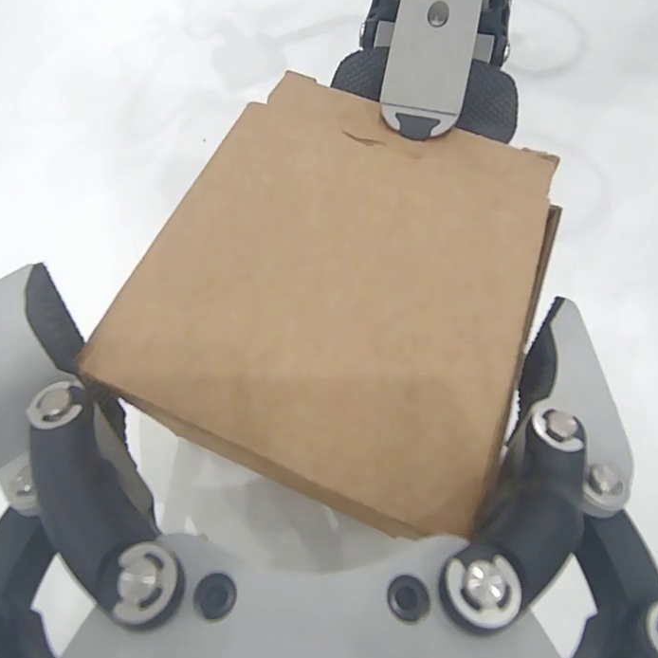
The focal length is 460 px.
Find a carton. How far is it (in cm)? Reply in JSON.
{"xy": [324, 301], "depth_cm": 10.5}
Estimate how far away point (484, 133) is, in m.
0.137
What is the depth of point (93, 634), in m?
0.053
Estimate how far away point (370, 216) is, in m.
0.112
